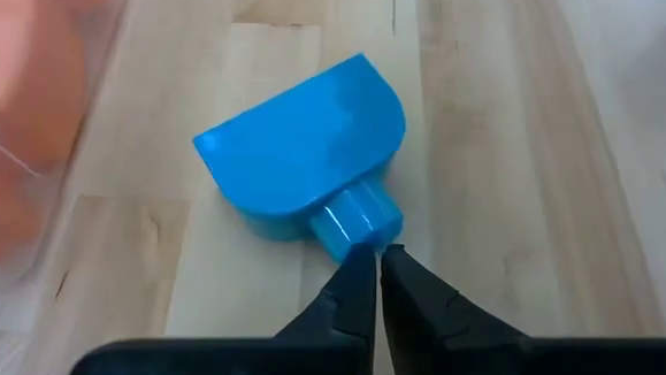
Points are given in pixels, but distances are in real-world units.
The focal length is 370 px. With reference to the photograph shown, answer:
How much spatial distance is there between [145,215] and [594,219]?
0.548ft

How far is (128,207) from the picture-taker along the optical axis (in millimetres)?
140

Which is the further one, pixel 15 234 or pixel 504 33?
pixel 504 33

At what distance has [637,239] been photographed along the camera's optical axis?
0.433ft

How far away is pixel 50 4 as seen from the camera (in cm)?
14.8

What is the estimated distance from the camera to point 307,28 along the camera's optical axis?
0.18 m

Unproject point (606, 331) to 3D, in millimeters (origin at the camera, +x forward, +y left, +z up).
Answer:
(119, -91, -48)

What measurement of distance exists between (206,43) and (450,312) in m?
0.16

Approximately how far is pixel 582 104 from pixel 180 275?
177 millimetres

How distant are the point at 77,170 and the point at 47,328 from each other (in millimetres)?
58

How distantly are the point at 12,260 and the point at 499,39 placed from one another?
0.22 metres

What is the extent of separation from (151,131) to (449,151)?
0.12 meters

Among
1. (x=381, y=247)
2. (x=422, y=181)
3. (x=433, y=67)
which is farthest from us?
(x=433, y=67)

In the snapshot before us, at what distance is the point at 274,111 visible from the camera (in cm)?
11.3

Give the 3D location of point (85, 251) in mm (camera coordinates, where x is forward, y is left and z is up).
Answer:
(133, 87, -23)

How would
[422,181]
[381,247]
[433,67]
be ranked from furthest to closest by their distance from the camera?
1. [433,67]
2. [422,181]
3. [381,247]

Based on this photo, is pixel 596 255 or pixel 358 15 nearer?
pixel 596 255

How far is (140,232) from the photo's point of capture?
13.6cm

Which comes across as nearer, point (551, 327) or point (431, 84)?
point (551, 327)

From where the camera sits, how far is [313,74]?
0.543 ft

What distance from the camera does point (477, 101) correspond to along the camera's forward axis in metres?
0.16

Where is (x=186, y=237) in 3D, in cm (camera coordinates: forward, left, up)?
(13.5, 5.2, -1.8)

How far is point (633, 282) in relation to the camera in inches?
4.94
